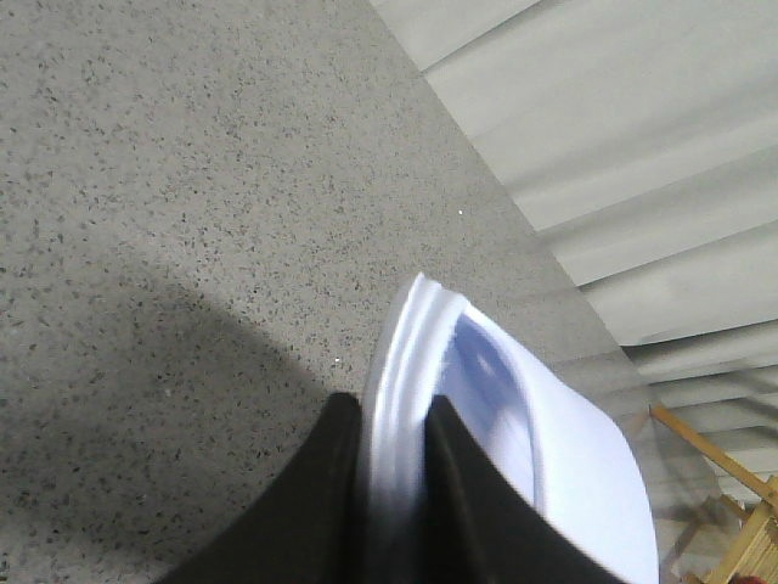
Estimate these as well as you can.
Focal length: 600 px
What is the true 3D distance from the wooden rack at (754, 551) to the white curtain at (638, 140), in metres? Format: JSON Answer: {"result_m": 0.597}
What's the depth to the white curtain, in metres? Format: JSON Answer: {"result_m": 0.602}
